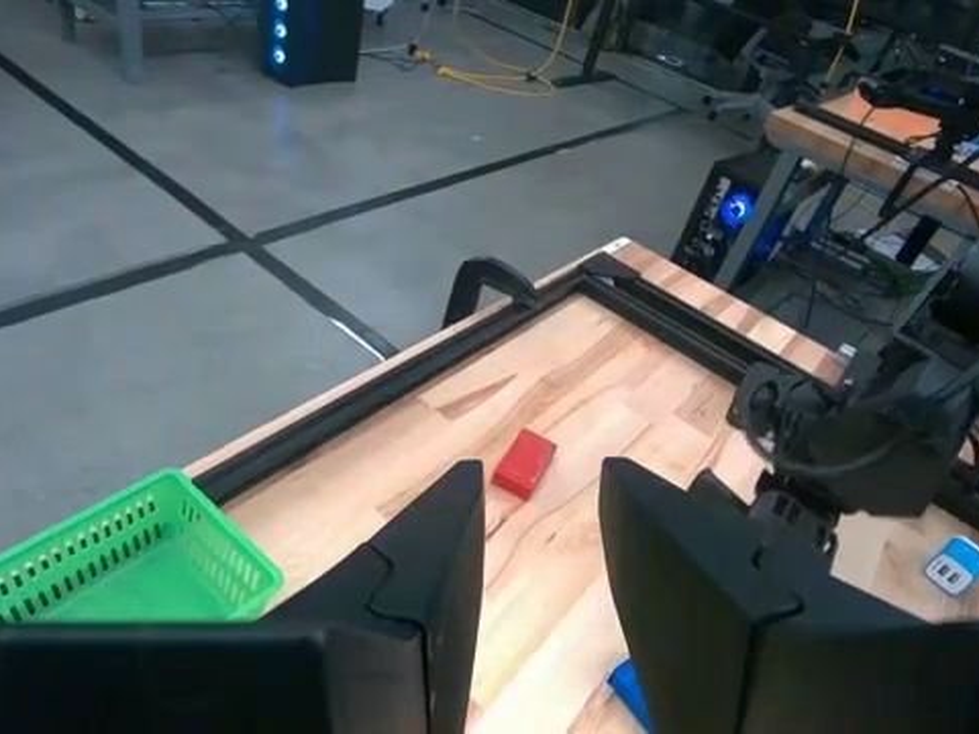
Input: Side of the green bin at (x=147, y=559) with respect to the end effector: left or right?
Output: Left for the green bin at (x=147, y=559).
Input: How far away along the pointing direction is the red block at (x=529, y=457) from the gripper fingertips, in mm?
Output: Something like 401 mm.
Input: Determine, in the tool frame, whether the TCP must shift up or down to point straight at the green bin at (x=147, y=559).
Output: In the tool frame, the vertical direction toward the green bin at (x=147, y=559) is down.
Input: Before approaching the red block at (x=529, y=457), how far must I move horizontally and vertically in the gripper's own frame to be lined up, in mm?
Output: Move the gripper 21 mm right and 199 mm down.
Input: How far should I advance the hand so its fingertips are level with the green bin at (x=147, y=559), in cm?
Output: Close to 25.8 cm.
